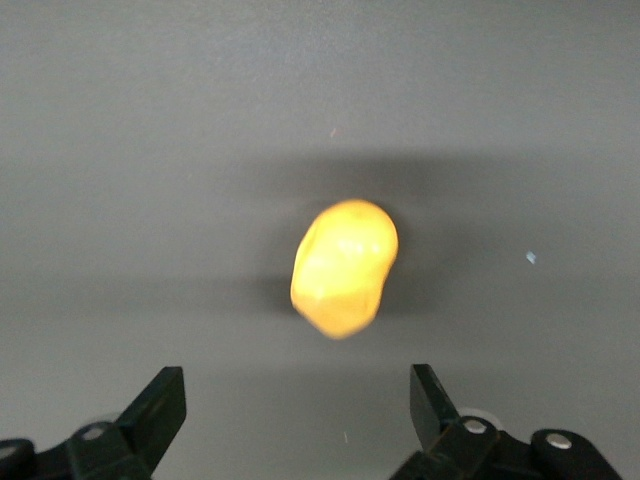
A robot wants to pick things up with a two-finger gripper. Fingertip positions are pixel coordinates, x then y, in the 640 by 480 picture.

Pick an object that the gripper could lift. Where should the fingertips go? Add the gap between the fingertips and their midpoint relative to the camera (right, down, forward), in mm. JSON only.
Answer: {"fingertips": [[282, 247], [396, 274]], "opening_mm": 81, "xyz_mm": [12, 11, 264]}

